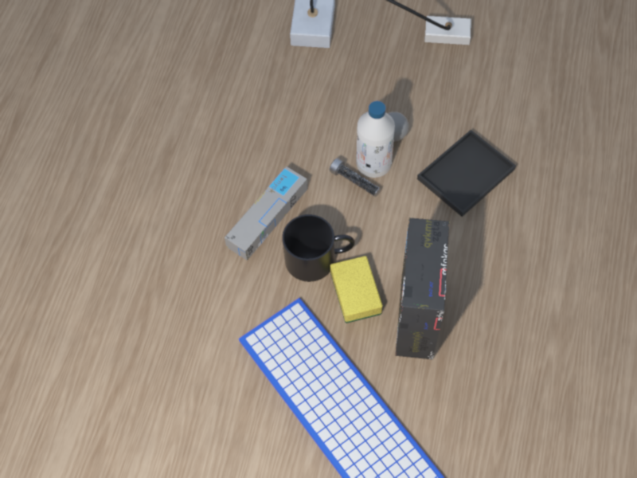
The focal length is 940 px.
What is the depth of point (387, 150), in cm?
171.9
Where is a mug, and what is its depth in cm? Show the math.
Position in the image: (310, 244)
Opposite edges: (287, 270), (330, 225)
Size in the image = √((330 − 287)² + (270 − 225)²) = 62 px
True size ≈ 11.0 cm
Distance from the camera = focal length × true size / size in the image = 940 × 11.0 / 62 = 166.8 cm
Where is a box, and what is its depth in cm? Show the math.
Position in the image: (422, 287)
Opposite edges: (400, 286), (444, 290)
Size in the image = √((444 − 400)² + (290 − 286)²) = 44 px
True size ≈ 6.7 cm
Distance from the camera = focal length × true size / size in the image = 940 × 6.7 / 44 = 143.1 cm
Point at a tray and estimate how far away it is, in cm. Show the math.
Position in the image: (466, 173)
Opposite edges: (447, 150), (486, 194)
Size in the image = √((486 − 447)² + (194 − 150)²) = 59 px
True size ≈ 11.8 cm
Distance from the camera = focal length × true size / size in the image = 940 × 11.8 / 59 = 188.0 cm
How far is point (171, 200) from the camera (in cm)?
177.1
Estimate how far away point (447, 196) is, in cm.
175.9
